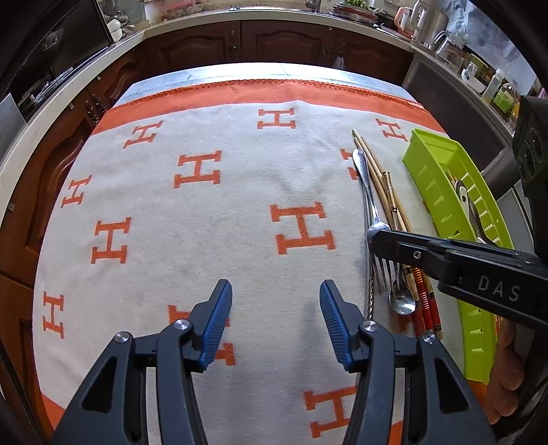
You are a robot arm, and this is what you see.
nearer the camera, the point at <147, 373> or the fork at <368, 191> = point at <147, 373>
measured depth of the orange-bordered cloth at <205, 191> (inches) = 7
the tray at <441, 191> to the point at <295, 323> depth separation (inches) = 1
